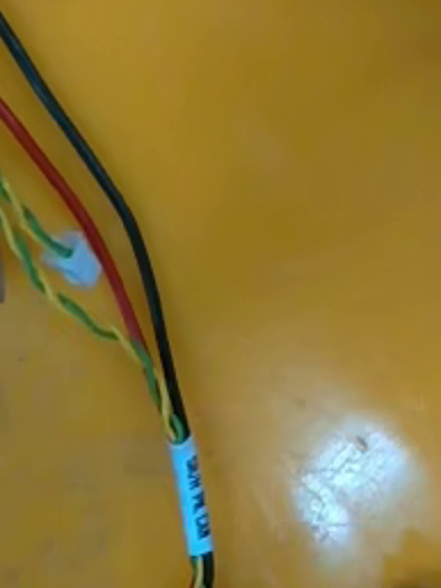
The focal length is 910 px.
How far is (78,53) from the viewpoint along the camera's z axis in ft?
0.409

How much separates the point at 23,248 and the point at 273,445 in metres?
0.058

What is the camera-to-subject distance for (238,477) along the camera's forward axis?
0.165 meters

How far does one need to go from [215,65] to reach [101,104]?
0.057ft

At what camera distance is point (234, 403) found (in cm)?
15.7

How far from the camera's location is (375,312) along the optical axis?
151 mm

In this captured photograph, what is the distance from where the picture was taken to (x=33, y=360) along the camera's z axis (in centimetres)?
14.8

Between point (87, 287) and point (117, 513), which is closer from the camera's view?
point (87, 287)

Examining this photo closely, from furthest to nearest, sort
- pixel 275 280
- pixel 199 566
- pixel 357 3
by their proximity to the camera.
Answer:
pixel 199 566 → pixel 275 280 → pixel 357 3

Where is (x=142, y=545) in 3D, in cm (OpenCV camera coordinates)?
(-1.4, 4.5, 17.0)

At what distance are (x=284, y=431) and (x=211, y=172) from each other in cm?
5.1

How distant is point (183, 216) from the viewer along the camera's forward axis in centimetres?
13.9

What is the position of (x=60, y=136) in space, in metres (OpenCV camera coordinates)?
(-0.023, -0.023, 0.130)

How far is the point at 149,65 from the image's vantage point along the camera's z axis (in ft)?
0.416

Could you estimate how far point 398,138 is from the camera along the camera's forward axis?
13.7 centimetres

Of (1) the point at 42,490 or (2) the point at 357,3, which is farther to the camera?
(1) the point at 42,490

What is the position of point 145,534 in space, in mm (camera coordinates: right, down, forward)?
(-14, 43, 169)

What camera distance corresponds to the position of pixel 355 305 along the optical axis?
150 mm

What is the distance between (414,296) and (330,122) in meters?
0.035

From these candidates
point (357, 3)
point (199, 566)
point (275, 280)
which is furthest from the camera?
point (199, 566)

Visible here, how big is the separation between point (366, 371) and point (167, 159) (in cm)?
5.2

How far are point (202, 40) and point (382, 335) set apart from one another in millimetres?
59

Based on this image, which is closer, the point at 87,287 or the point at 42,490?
the point at 87,287
